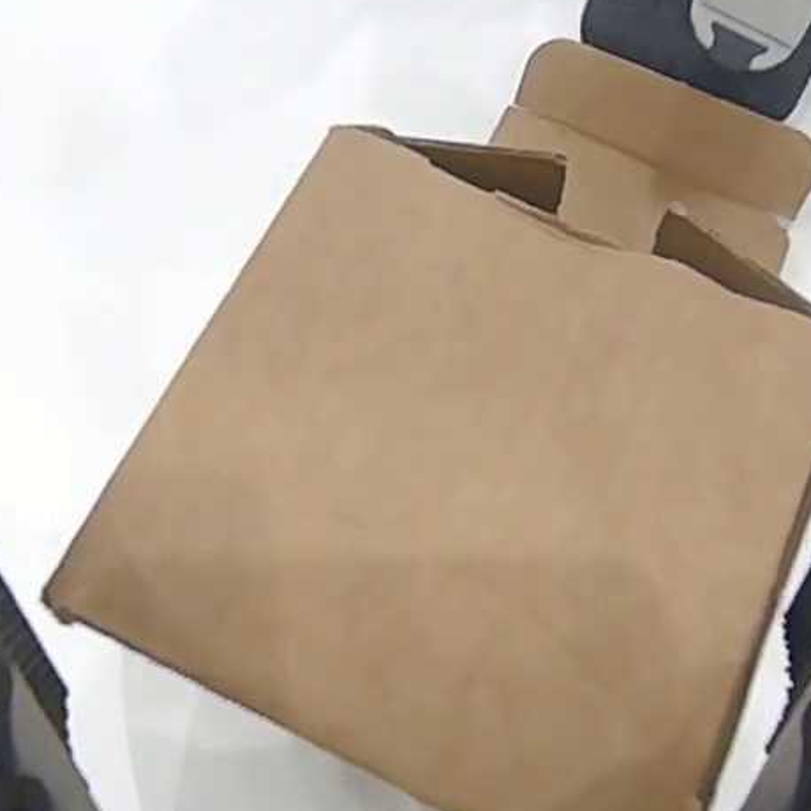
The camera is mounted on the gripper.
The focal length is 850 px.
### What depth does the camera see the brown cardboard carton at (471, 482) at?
Roughly 106 mm.

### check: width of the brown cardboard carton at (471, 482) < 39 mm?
No.

